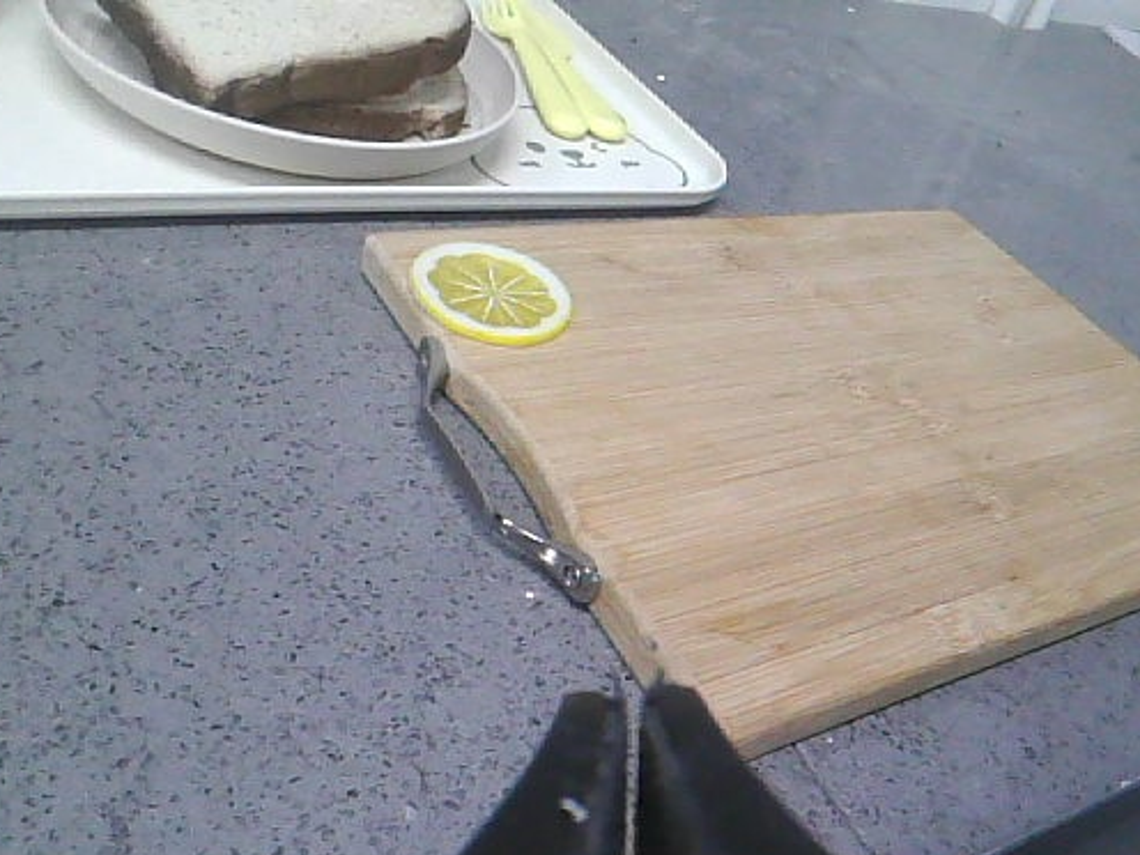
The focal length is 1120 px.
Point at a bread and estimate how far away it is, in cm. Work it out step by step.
Location: (247, 58)
Edges: (148, 59), (458, 59)
Span in pixels = 458 - 148 = 310 px
True span ~ 12.2 cm
Depth = focal length * true span / span in pixels = 1120 * 12.2 / 310 = 44.1 cm
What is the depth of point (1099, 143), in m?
0.820
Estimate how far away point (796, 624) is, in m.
0.325
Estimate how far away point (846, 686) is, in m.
0.314
